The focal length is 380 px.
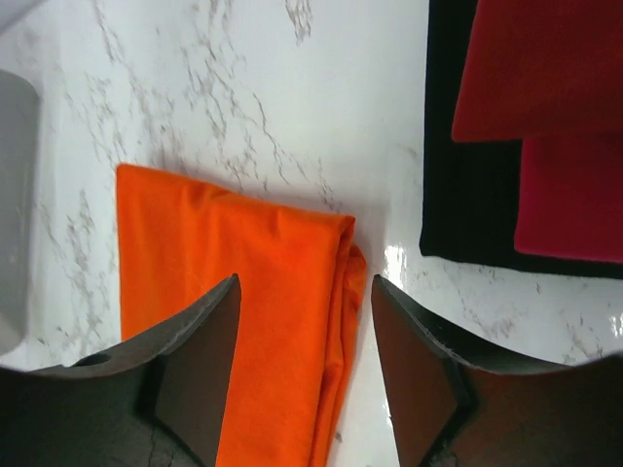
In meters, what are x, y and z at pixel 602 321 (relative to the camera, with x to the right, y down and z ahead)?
(0.125, 0.037, 0.161)

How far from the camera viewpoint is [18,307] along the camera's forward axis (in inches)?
20.62

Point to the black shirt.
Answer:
(458, 146)

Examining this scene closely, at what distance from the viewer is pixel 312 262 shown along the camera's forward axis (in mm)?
217

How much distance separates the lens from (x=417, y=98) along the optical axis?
0.199 metres

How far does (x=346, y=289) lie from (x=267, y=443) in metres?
0.122

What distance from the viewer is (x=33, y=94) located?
17.88 inches

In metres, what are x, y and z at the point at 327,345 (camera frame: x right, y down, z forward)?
(0.010, 0.065, 0.220)

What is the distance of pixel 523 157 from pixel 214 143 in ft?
0.723

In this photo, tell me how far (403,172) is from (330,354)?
0.111 metres

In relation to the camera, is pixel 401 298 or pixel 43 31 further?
pixel 43 31

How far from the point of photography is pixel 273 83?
0.253 m

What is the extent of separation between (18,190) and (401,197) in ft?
1.633

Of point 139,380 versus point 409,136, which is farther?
point 409,136

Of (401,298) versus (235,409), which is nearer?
(401,298)

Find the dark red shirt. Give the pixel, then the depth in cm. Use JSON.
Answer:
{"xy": [544, 58], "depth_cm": 10.5}

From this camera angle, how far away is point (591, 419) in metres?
0.039

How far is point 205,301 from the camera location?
0.117 meters

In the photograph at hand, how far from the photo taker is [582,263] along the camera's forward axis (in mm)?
140
